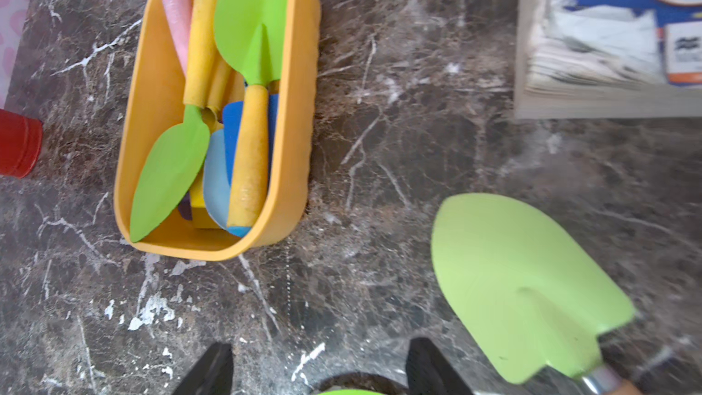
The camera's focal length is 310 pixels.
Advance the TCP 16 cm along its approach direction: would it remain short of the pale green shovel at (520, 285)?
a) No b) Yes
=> a)
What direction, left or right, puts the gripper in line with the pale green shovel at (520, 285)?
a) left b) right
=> b)
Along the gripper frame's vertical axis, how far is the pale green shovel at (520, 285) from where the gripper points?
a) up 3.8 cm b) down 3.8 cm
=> b)
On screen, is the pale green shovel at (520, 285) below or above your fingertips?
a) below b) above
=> b)
